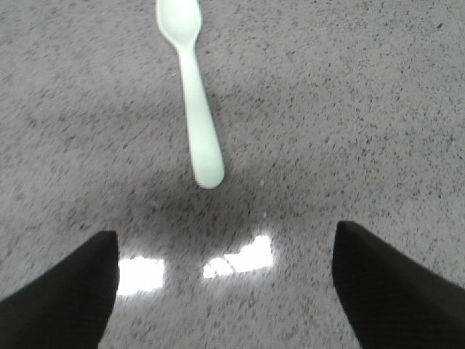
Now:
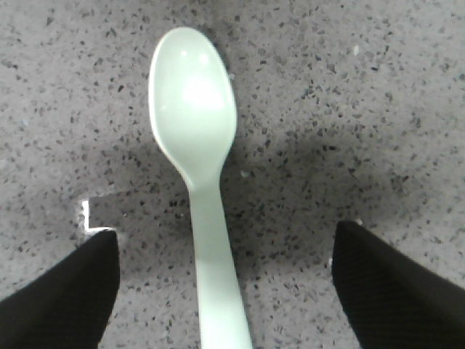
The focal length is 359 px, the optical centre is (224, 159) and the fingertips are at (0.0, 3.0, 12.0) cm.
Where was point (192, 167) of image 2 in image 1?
[180, 40]
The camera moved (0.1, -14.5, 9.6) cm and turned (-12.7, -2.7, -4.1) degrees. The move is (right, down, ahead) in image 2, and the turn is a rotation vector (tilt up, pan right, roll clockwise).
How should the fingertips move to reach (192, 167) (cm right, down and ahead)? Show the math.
Match in image 1: (180, 40)
Lens distortion: small
Corrected for the turn = (180, 40) rotated by (12.7, 2.7, 4.1) degrees = (206, -59)
Disparity in y = -59 - 167 = -226 px
Pixels from centre = -59 - 159 = -218 px
Depth = (focal length * move down - pixels from centre * move ahead) / disparity = (359 * (-14.5) - (-218) * 9.6) / (-226) = (-5205.5 - (-2092.8)) / (-226) = -3112.7 / (-226) = 13.8 cm
Right of the camera = (x - centre x) * depth / focal length = (192 - 224) * 13.8 / 359 = -1.2 cm
Down from the camera = (y - centre y) * depth / focal length = (167 - 159) * 13.8 / 359 = 0.3 cm
Offset = (right, down, depth) - fingertips = (-1.2, 0.3, 13.8) - (0.0, 3.0, 12.0) = (-1.2, -2.7, 1.8) cm
Is that point where the fingertips would close? no
